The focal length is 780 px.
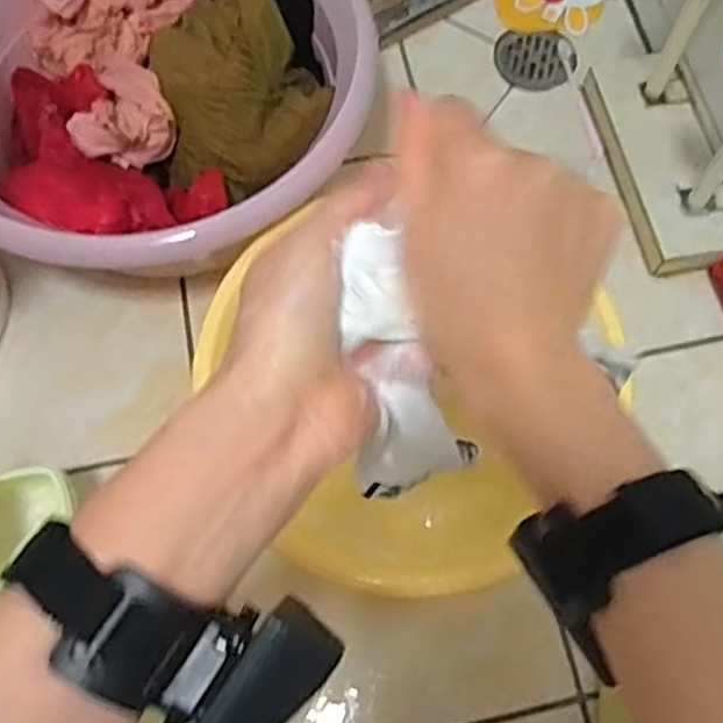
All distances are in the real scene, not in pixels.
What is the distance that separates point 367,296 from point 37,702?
0.541 ft

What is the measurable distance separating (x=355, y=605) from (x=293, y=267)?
54.3cm

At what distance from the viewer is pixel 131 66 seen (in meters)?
0.883

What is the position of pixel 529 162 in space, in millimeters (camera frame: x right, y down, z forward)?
(59, -70, 269)

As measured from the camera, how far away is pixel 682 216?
852 mm

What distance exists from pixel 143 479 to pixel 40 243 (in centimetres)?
51.6

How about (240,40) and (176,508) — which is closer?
(176,508)

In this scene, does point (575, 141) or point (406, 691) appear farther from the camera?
point (575, 141)

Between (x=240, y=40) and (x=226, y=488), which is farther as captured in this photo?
(x=240, y=40)

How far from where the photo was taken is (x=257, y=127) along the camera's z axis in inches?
31.60

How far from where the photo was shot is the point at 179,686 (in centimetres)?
25.9

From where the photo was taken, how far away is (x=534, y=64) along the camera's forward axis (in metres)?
0.991

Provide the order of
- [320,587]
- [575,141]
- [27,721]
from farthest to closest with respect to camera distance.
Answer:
[575,141], [320,587], [27,721]

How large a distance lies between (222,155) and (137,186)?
0.091 metres

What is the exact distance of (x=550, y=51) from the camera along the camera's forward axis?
0.994 metres

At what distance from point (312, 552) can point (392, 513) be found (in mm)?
83

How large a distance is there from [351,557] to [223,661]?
49.3 centimetres

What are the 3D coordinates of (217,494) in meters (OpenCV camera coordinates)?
(-0.046, 0.043, 0.256)

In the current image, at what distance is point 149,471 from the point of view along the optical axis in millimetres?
258

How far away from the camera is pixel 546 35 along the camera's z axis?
1.004 m

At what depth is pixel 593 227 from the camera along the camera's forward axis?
286mm

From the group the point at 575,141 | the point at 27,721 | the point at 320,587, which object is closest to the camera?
the point at 27,721

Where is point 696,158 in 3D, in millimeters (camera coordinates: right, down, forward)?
(385, -233, 870)
